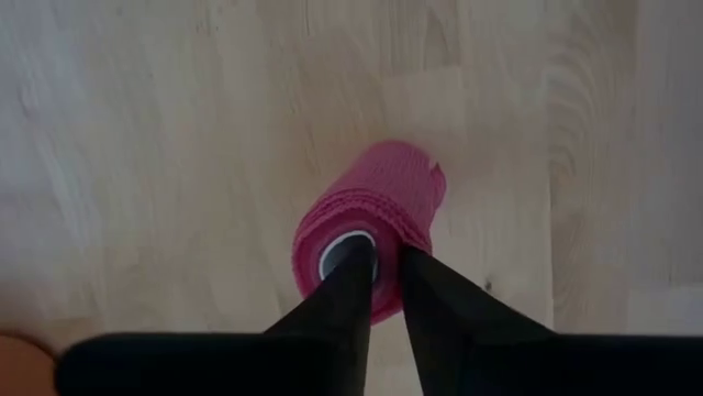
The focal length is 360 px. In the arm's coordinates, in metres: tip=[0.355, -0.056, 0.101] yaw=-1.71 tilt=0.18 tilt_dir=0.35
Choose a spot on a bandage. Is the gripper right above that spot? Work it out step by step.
Bandage: at (368, 229)
Going straight down, the gripper lands at: (386, 263)
Error right in the picture ≈ -0.006 m
Error up in the picture ≈ 0.012 m
Picture right, in the arm's axes = (cos(yaw), sin(yaw)) = (cos(-1.71), sin(-1.71)) = (-0.139, -0.990)
Picture up, in the arm's axes = (-sin(yaw), cos(yaw)) = (0.990, -0.139)
Move = error right * picture right + error up * picture up = -0.006 * (-0.139, -0.990) + 0.012 * (0.990, -0.139) = (0.013, 0.004) m
Target = tip + move = (0.355, -0.056) + (0.013, 0.004) = (0.368, -0.052) m
Length of the move = sqrt(0.013^2 + 0.004^2) = 0.014 m
Lined up (within 0.02 m)? 0.014 < 0.02, so yes
